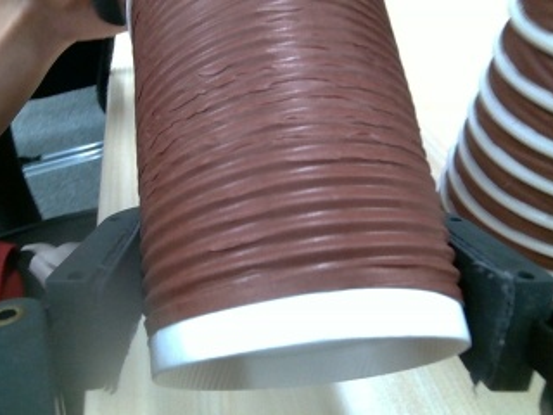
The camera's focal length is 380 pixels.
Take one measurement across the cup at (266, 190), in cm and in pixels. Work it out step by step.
True size ≈ 5.6 cm
Opposite edges: (140, 197), (432, 182)
Size in the image = √((432 - 140)² + (197 - 182)²) = 292 px
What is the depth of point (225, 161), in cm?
6.1
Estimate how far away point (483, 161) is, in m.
0.147
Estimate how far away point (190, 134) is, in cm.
6.6
